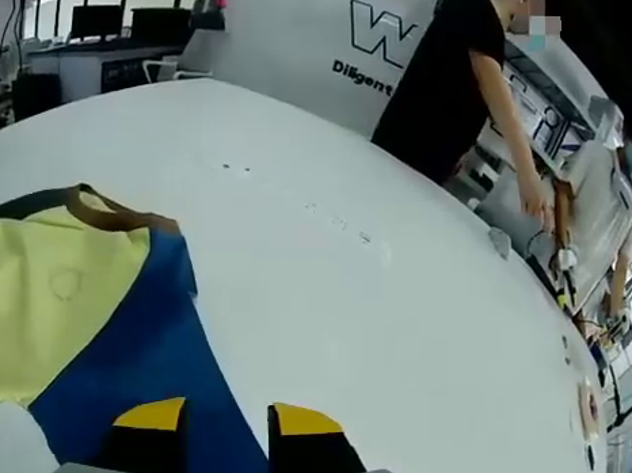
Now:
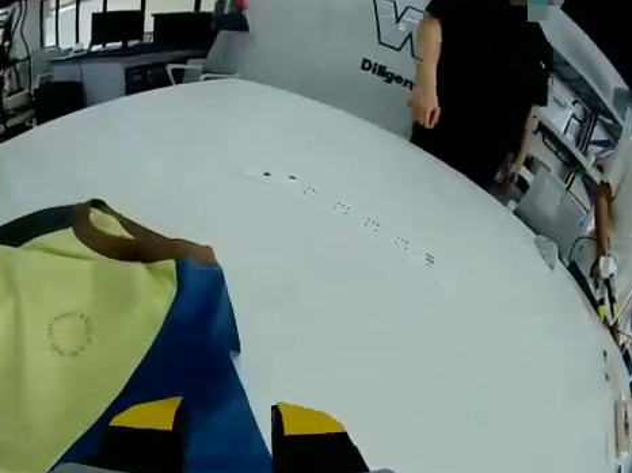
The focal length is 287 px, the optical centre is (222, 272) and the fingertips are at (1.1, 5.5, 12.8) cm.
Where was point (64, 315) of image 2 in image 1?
[61, 269]
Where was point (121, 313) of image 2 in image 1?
[107, 266]
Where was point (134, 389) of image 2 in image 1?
[115, 324]
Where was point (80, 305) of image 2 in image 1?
[74, 262]
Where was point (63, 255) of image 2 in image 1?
[58, 226]
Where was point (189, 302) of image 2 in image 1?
[158, 260]
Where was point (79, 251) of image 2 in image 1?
[71, 223]
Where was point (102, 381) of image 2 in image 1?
[91, 316]
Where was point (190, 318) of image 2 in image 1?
[158, 271]
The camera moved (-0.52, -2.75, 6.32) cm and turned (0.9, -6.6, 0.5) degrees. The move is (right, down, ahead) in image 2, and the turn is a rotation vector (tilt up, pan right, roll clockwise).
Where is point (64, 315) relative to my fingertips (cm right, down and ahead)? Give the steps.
In image 1: (61, 269)
Lens distortion: too large to triangulate
Depth by eye ~ 17.7 cm
Right of the camera ~ -11.0 cm
Down from the camera ~ 3.0 cm
Offset = (right, down, depth) - fingertips = (-11.0, 3.0, 17.7) - (1.1, 5.5, 12.8) = (-12.1, -2.5, 4.9) cm
Between the fingers? no
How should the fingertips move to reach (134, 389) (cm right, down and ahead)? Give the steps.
In image 1: (115, 324)
Lens distortion: too large to triangulate
Depth by eye ~ 15.2 cm
Right of the camera ~ -5.1 cm
Down from the camera ~ 6.8 cm
Offset = (right, down, depth) - fingertips = (-5.1, 6.8, 15.2) - (1.1, 5.5, 12.8) = (-6.2, 1.3, 2.4) cm
Between the fingers? no
